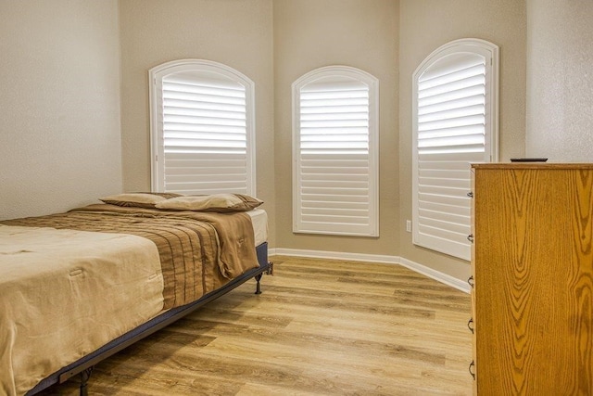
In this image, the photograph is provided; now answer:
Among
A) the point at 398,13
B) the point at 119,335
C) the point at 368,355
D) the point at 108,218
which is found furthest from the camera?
the point at 398,13

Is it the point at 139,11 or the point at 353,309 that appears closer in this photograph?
the point at 353,309

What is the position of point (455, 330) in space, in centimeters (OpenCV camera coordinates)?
(100, 84, 294)

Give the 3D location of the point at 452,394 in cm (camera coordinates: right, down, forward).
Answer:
(71, 90, 212)

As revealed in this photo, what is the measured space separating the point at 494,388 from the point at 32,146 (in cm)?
337

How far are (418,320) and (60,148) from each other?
300cm

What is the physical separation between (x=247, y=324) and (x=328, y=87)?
2857mm

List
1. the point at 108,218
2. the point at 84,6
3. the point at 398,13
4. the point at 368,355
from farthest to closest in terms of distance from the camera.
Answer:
1. the point at 398,13
2. the point at 84,6
3. the point at 108,218
4. the point at 368,355

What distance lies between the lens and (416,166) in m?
4.48

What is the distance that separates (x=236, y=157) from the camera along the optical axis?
4.95m

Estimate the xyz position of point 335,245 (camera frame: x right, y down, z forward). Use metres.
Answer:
(0.43, 0.52, 5.12)

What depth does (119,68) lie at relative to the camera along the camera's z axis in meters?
4.35

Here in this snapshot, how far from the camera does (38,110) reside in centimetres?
349

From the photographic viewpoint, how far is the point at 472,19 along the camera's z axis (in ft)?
12.3

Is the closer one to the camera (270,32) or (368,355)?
(368,355)

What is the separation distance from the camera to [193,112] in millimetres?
4668

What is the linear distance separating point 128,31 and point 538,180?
3960mm

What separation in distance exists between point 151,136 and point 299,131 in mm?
1576

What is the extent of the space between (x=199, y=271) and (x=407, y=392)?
133cm

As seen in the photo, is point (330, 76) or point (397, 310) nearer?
point (397, 310)

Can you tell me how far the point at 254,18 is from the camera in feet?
16.5

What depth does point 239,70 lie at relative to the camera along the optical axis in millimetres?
4930

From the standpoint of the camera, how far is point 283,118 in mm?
5180
